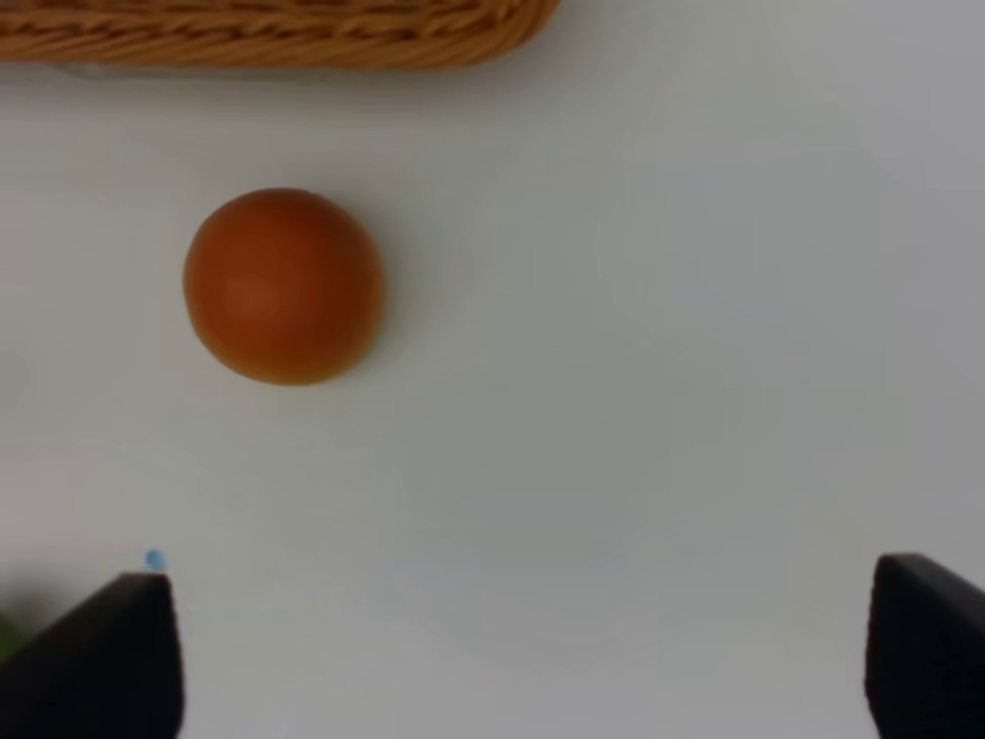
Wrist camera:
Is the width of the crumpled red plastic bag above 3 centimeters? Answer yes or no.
I don't see any crumpled red plastic bag in this image.

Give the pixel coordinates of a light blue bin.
I can't find the light blue bin in this picture.

